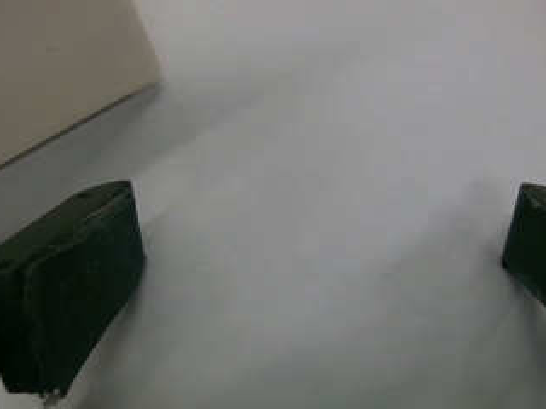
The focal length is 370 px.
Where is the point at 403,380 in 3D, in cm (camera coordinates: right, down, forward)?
(3.0, 4.1, 8.4)

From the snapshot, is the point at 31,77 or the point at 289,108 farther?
the point at 289,108

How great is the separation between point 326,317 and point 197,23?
107 mm

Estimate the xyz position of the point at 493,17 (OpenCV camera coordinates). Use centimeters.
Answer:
(8.1, -6.8, 12.9)

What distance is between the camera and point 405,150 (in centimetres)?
10.8

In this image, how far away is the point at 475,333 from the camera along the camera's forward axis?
0.286ft

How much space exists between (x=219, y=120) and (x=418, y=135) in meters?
0.061

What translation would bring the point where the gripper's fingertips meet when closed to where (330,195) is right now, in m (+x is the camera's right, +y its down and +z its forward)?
(-0.002, -0.005, -0.008)

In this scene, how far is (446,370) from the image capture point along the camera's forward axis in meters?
0.084

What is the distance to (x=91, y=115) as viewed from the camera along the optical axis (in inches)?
4.58

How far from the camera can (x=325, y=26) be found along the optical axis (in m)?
0.129

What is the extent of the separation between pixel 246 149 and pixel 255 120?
0.42 inches

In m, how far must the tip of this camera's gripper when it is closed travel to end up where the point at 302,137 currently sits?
0.024

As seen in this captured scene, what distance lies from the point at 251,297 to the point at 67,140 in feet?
0.237

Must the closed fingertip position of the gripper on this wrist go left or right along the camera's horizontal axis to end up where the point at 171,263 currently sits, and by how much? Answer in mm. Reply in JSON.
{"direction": "left", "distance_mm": 44}

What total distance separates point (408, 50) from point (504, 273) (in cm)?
7.9

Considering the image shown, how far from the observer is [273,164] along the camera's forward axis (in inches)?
4.24

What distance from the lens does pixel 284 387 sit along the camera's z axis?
0.084 metres

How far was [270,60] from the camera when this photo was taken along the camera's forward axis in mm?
123

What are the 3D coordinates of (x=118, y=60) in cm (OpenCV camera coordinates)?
(-4.2, -3.9, 10.3)

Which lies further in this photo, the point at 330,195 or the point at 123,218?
the point at 330,195

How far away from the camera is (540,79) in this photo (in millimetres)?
117

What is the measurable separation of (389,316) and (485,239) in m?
0.035

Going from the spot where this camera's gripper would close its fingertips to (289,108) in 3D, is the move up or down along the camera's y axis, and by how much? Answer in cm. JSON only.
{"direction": "up", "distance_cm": 3.2}
